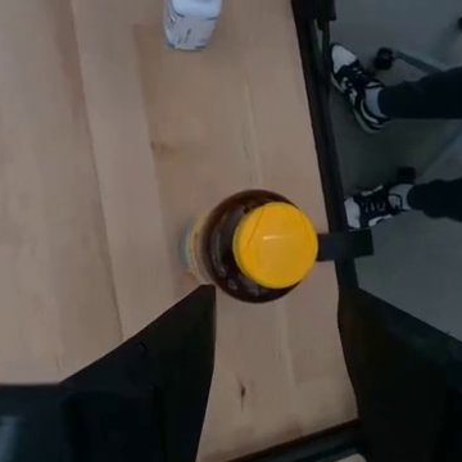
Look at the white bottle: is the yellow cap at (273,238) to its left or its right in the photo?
Right.
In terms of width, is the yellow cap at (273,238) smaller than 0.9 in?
No.
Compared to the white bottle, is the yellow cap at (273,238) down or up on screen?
Down.
